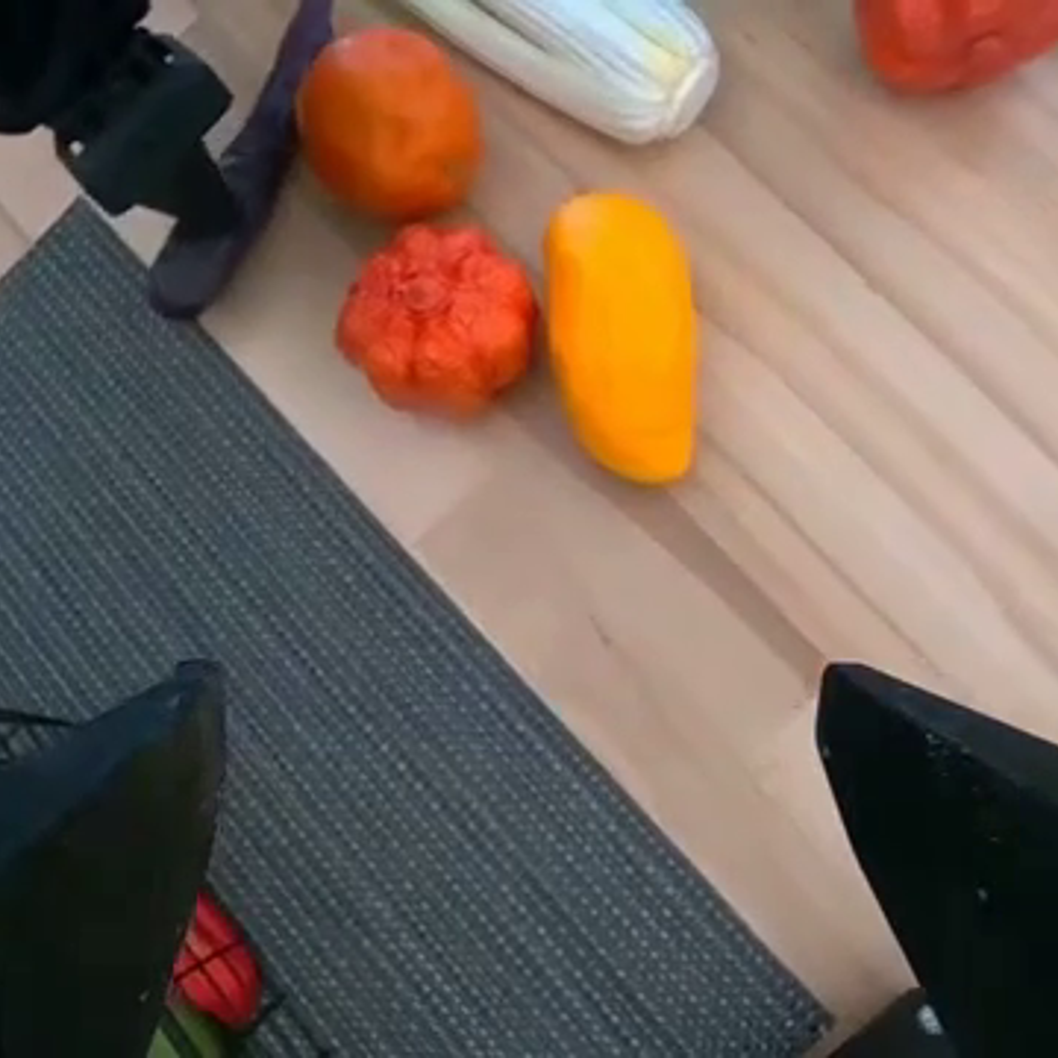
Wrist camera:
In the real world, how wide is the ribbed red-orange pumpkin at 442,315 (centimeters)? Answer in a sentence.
The ribbed red-orange pumpkin at 442,315 measures 7.4 cm across.
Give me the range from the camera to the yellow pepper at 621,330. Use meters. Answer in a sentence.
The yellow pepper at 621,330 has a depth from the camera of 0.352 m.
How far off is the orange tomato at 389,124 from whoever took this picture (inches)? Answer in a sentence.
The orange tomato at 389,124 appears at a camera distance of 14.4 in.
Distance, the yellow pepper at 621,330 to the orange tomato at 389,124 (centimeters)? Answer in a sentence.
The segment joining the yellow pepper at 621,330 and the orange tomato at 389,124 has a length of 12.1 cm.
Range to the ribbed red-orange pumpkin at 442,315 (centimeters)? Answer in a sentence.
The estimated depth of the ribbed red-orange pumpkin at 442,315 from the camera is 36.0 cm.
